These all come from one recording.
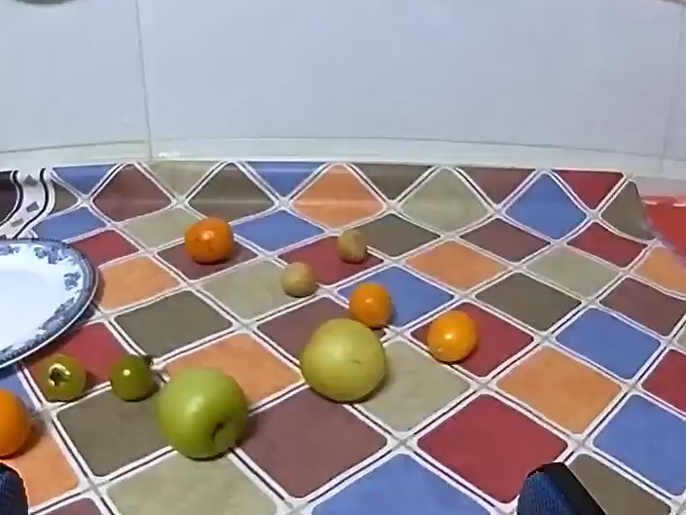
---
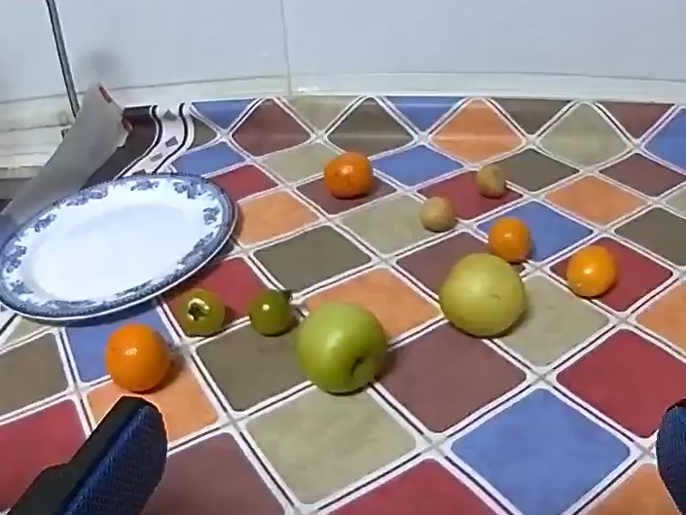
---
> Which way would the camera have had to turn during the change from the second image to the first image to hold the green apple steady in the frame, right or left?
Left.
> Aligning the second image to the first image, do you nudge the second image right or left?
Left.
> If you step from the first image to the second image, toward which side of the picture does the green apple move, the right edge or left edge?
Right edge.
